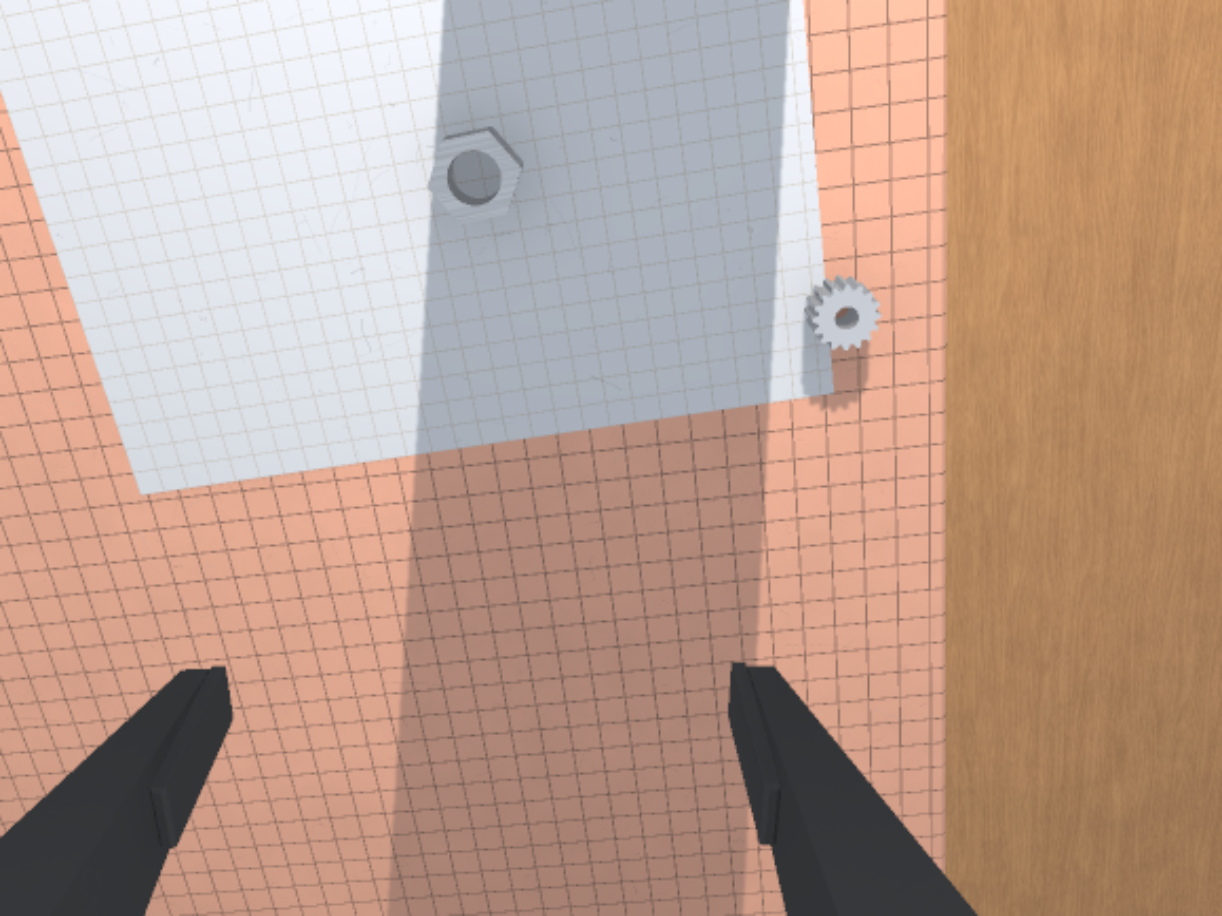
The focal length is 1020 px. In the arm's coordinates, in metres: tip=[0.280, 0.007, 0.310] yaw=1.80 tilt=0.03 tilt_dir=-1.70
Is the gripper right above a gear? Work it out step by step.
Gear: at (851, 321)
Going straight down, the gripper lands at: (551, 231)
Error right in the image ≈ 0.120 m
Error up in the image ≈ -0.034 m
Image right, in the arm's axes = (cos(yaw), sin(yaw)) = (cos(1.80), sin(1.80)) = (-0.227, 0.974)
Image up, in the arm's axes = (-sin(yaw), cos(yaw)) = (-0.974, -0.227)
Move = error right · image right + error up · image up = 0.120 · (-0.227, 0.974) + (-0.034) · (-0.974, -0.227) = (0.006, 0.125) m
Target = tip + move = (0.280, 0.007) + (0.006, 0.125) = (0.286, 0.132) m
Distance to move = √(0.006² + 0.125²) = 0.125 m
Lined up (within 0.02 m)? 0.125 ≥ 0.02, so no
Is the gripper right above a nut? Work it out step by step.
Nut: at (459, 199)
Going straight down, the gripper lands at: (551, 231)
Error right in the image ≈ -0.035 m
Error up in the image ≈ 0.016 m
Image right, in the arm's axes = (cos(yaw), sin(yaw)) = (cos(1.80), sin(1.80)) = (-0.227, 0.974)
Image up, in the arm's axes = (-sin(yaw), cos(yaw)) = (-0.974, -0.227)
Move = error right · image right + error up · image up = -0.035 · (-0.227, 0.974) + 0.016 · (-0.974, -0.227) = (-0.008, -0.038) m
Target = tip + move = (0.280, 0.007) + (-0.008, -0.038) = (0.272, -0.031) m
Distance to move = √((-0.008)² + (-0.038)²) = 0.039 m
Lined up (within 0.02 m)? 0.039 ≥ 0.02, so no
